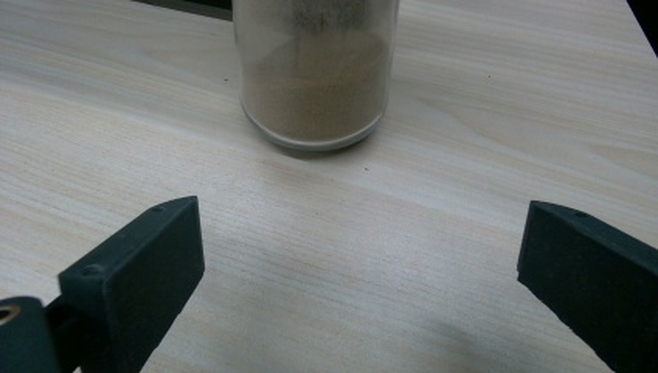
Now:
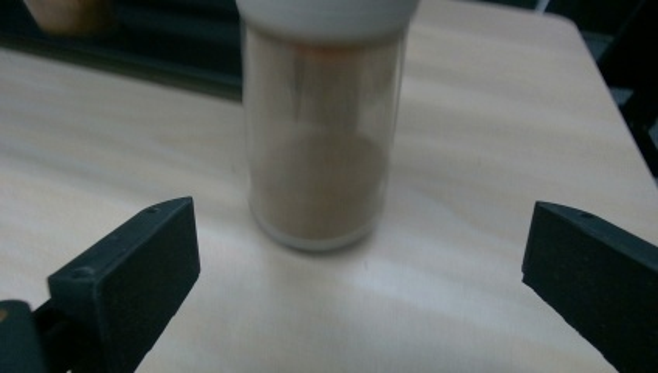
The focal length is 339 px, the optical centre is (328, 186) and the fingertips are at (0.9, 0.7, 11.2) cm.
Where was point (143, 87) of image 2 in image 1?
[130, 3]
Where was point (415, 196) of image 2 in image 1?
[419, 105]
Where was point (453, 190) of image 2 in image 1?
[461, 102]
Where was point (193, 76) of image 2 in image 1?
out of view
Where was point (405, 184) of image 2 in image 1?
[409, 94]
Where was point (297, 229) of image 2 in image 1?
[292, 130]
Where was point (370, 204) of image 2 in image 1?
[370, 102]
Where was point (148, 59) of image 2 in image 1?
out of view
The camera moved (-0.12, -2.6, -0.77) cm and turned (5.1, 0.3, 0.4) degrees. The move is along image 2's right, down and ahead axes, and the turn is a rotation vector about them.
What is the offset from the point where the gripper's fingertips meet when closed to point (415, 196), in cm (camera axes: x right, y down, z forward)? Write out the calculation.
In image 1: (419, 105)
Lens distortion: small
With the camera's turn undone = (419, 105) rotated by (-5.1, -0.3, -0.4) degrees = (415, 136)
Disparity in y = 136 - 196 = -60 px
Pixels from centre = 136 - 186 = -50 px
Depth = (focal length * move down - pixels from centre * move ahead) / disparity = (339 * (-2.6) - (-50) * (-0.77)) / (-60) = (-881.4 - 38.5) / (-60) = -919.9 / (-60) = 15.3 cm
Right of the camera = (x - centre x) * depth / focal length = (415 - 328) * 15.3 / 339 = 3.9 cm
Down from the camera = (y - centre y) * depth / focal length = (196 - 186) * 15.3 / 339 = 0.5 cm
Offset = (right, down, depth) - fingertips = (3.9, 0.5, 15.3) - (0.9, 0.7, 11.2) = (3.0, -0.2, 4.1) cm
Is that point where the fingertips would close? no
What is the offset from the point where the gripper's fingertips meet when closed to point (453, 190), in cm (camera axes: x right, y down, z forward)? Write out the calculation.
In image 1: (461, 102)
Lens distortion: small
With the camera's turn undone = (461, 102) rotated by (-5.1, -0.3, -0.4) degrees = (456, 133)
Disparity in y = 133 - 190 = -57 px
Pixels from centre = 133 - 186 = -53 px
Depth = (focal length * move down - pixels from centre * move ahead) / disparity = (339 * (-2.6) - (-53) * (-0.77)) / (-57) = (-881.4 - 40.81) / (-57) = -922.21 / (-57) = 16.2 cm
Right of the camera = (x - centre x) * depth / focal length = (453 - 328) * 16.2 / 339 = 6.0 cm
Down from the camera = (y - centre y) * depth / focal length = (190 - 186) * 16.2 / 339 = 0.2 cm
Offset = (right, down, depth) - fingertips = (6.0, 0.2, 16.2) - (0.9, 0.7, 11.2) = (5.1, -0.5, 5.0) cm
Is that point where the fingertips would close? no
